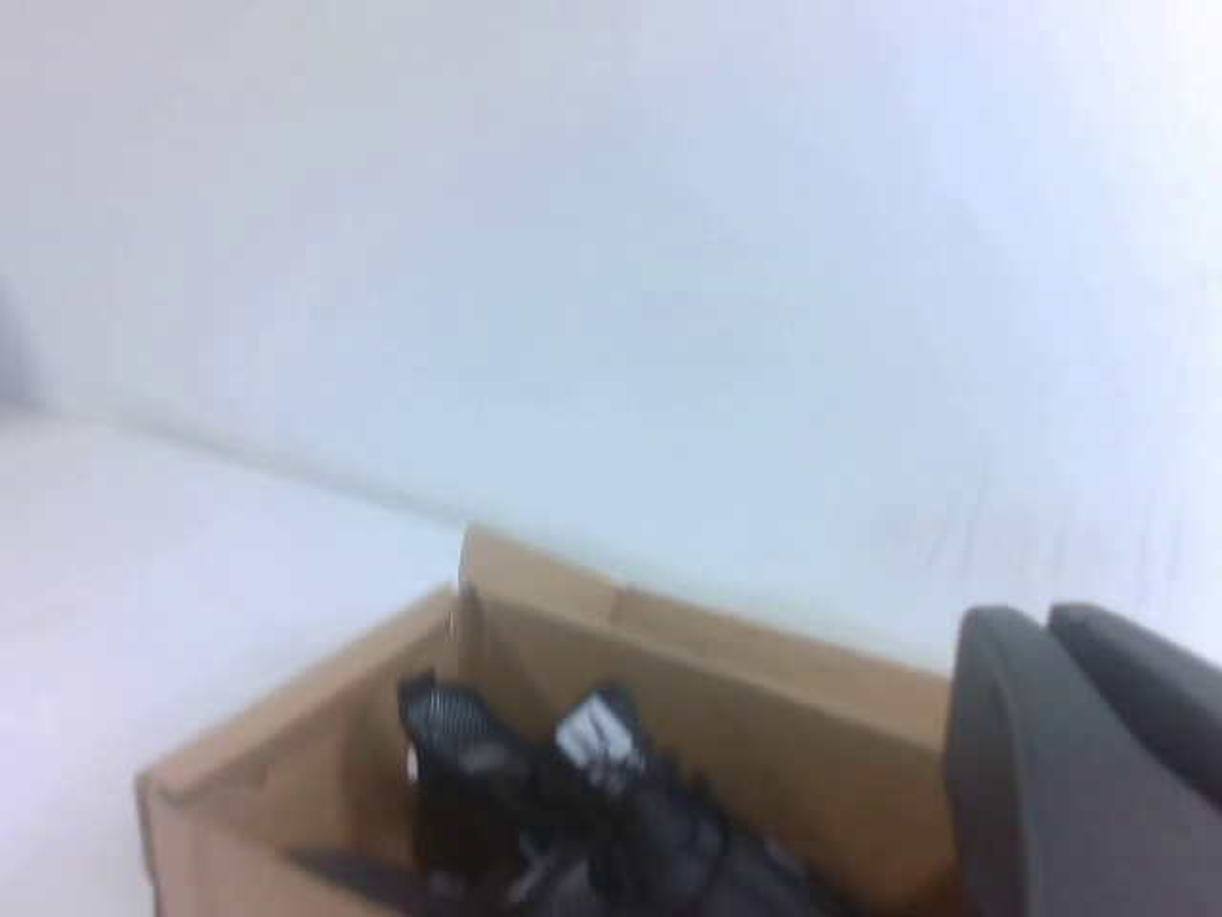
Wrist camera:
From the box at <816, 736>, how far is the white tongue label at <596, 740> (inches)? Roughly is fine.
Answer: 4 inches
Set the gripper width for the white tongue label at <596, 740>: how wide is it (inches)? Roughly is fine.
Answer: 1 inch
How far does the camera sit from the box at <816, 736> (inches)? Roughly is fine.
Answer: 21 inches
the depth at the white tongue label at <596, 740> (inches)? Roughly is fine.
Answer: 20 inches
